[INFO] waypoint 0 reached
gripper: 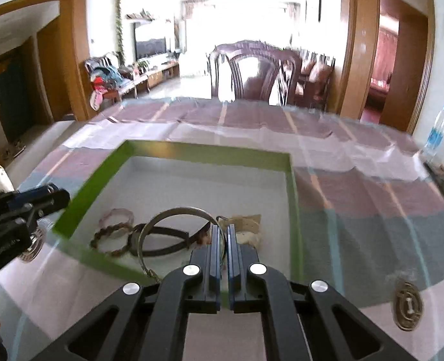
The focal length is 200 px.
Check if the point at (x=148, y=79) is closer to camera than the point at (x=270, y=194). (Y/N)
N.
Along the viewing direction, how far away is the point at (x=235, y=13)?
385.4 cm.
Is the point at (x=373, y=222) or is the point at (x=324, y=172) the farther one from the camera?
The point at (x=324, y=172).
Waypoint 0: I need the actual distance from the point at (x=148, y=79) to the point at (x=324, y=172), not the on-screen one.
381.1 cm.
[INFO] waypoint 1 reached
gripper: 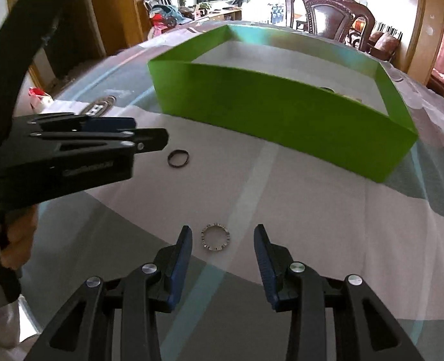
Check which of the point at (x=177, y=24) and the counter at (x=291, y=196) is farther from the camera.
The point at (x=177, y=24).
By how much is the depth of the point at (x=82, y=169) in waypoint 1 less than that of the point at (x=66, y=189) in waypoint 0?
24.5 cm.
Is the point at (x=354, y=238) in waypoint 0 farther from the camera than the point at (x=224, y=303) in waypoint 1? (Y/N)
Y.
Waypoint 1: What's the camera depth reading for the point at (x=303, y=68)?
27.4 cm.
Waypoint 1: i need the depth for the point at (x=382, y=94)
18.9 cm.
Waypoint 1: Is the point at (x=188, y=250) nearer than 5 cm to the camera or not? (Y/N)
N.
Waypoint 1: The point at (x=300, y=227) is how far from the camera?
14.2 cm.
